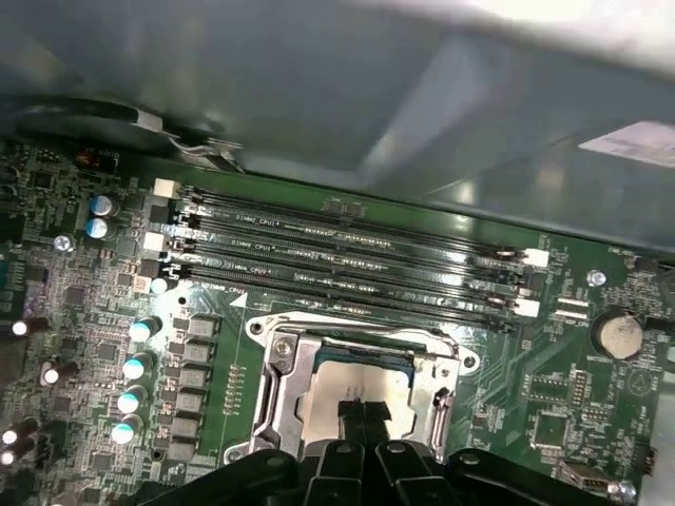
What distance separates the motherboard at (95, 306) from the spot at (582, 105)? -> Roughly 0.181 metres in a straight line.
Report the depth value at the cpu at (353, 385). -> I'd estimate 0.174 metres.
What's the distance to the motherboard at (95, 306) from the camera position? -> The depth is 0.172 metres.
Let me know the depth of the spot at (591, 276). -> Depth: 0.190 metres.
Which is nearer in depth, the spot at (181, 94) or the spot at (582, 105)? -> The spot at (582, 105), I think.
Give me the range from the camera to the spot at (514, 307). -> It's 0.173 metres away.
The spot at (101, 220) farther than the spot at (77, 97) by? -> Close to 0.049 metres.
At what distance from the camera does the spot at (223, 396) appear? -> About 0.178 metres.
